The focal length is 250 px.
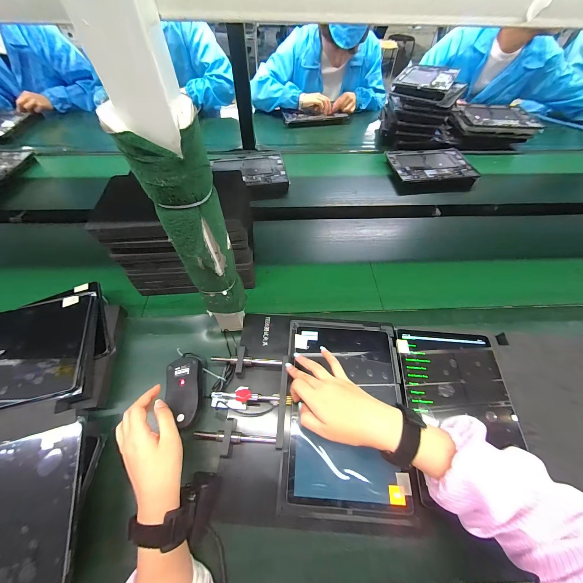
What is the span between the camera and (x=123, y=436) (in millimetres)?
306

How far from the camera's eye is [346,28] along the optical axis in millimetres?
805

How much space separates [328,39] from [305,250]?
816 mm

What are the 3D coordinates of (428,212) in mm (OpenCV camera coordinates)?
(383, -221, 704)

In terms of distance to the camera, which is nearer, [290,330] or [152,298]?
[290,330]

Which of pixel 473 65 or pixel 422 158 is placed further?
pixel 473 65

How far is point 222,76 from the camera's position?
985 millimetres

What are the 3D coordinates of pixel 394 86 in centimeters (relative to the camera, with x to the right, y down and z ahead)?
(35.1, -69.5, 85.1)

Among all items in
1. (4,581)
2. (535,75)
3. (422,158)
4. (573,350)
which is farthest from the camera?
(535,75)

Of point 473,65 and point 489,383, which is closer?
point 489,383

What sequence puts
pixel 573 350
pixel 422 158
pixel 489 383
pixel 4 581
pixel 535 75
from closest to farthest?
1. pixel 4 581
2. pixel 489 383
3. pixel 573 350
4. pixel 422 158
5. pixel 535 75

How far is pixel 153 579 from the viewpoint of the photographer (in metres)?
0.278

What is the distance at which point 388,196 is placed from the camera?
30.18 inches

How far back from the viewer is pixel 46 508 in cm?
29.0

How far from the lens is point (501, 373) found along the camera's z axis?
0.428 meters

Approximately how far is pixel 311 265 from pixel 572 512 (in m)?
0.514

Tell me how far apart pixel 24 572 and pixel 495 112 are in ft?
5.068

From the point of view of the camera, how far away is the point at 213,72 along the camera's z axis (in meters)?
0.977

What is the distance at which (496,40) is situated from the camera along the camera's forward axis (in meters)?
0.971

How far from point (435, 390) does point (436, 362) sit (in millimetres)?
47

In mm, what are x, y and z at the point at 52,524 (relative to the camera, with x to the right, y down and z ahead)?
(-271, 263, 283)

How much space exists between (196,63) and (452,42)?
3.340ft

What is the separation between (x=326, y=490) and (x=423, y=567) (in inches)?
5.65
